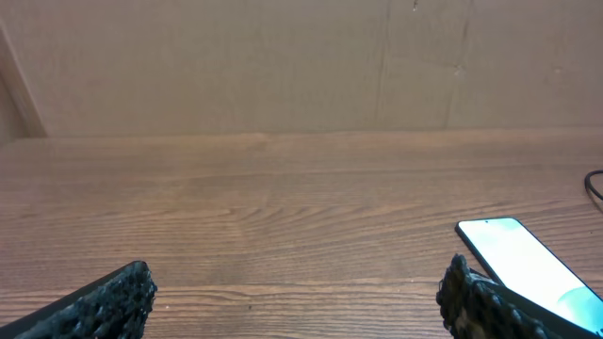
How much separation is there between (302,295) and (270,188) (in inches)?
7.40

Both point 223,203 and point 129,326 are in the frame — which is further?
point 223,203

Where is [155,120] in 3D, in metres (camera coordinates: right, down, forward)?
(-0.293, -0.100, 0.609)

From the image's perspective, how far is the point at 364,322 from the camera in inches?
10.31

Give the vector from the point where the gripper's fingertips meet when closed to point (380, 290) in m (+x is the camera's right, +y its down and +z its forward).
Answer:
(0.075, 0.081, 0.195)

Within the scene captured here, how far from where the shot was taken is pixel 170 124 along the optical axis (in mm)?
615

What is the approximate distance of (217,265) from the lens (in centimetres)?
32.0

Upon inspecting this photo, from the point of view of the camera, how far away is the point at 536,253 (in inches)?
12.41

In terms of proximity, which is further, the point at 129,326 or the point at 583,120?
the point at 583,120

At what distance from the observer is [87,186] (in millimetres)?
456

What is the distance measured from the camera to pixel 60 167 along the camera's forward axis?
51.1 centimetres

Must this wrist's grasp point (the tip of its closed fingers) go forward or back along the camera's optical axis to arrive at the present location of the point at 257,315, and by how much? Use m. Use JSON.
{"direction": "forward", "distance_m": 0.174}

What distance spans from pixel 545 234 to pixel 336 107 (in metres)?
0.387

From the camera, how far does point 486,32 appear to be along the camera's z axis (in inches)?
21.51

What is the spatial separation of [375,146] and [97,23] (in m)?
0.533

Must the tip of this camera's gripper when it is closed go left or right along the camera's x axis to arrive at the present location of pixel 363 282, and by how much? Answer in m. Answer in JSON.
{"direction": "right", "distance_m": 0.060}

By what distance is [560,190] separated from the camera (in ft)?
1.412

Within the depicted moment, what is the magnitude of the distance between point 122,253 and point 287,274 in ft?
0.609

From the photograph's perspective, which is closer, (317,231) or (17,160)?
(317,231)

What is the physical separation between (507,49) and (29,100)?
35.88 inches

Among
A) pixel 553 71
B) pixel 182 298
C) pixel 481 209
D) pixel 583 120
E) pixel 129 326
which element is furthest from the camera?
pixel 583 120

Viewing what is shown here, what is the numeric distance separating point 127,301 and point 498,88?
0.699 m

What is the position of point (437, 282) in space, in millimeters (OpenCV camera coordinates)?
(132, 110, 296)

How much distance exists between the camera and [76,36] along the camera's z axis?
53.4cm

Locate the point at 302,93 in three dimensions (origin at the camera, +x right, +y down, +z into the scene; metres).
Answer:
(0.001, -0.148, 0.592)

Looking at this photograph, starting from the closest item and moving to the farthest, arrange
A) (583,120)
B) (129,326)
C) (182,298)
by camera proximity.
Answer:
(129,326)
(182,298)
(583,120)

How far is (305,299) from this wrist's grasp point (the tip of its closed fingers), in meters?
0.206
